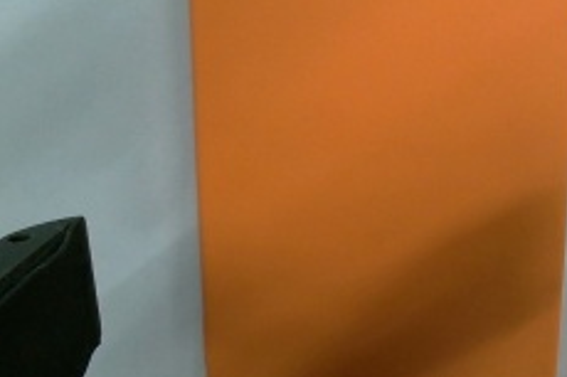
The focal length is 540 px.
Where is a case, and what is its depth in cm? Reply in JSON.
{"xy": [388, 188], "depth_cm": 10.8}
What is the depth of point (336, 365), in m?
0.11
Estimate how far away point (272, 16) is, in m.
0.10
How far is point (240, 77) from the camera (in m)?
0.10
